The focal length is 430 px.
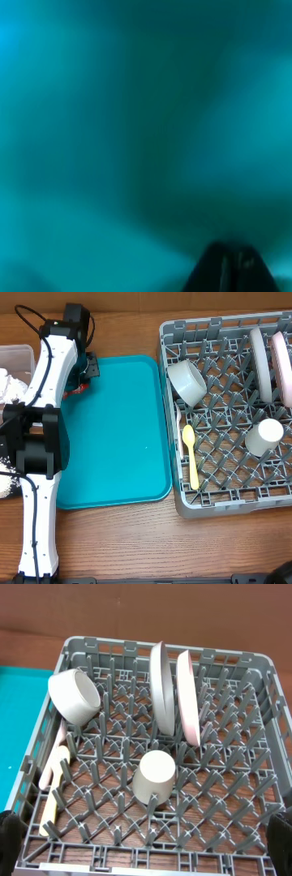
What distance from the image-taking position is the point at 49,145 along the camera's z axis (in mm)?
98

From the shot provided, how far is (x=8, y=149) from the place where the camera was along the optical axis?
10.1 centimetres

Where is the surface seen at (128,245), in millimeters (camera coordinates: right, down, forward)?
(-4, 22, 102)

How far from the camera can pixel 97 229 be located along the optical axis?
10.3cm

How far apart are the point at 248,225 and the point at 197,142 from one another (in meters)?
0.02

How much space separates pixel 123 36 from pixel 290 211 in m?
0.05

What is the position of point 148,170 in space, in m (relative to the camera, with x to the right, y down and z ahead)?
(0.001, 0.005, 0.095)

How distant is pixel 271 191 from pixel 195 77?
2.9cm

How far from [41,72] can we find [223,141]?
4.0 cm

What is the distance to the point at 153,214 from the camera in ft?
0.32

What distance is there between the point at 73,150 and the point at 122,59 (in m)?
0.02

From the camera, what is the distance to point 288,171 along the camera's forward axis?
8.7 cm

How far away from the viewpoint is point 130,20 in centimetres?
8.3

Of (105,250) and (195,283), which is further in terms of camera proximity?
(105,250)

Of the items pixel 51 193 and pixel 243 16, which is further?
pixel 51 193

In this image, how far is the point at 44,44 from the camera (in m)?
0.09

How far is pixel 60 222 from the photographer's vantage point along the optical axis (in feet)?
0.34

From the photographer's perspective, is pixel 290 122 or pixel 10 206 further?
pixel 10 206

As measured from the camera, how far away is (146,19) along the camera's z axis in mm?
82

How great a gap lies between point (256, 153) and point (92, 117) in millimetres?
35

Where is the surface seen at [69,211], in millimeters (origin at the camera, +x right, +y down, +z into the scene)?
(-16, 14, 103)
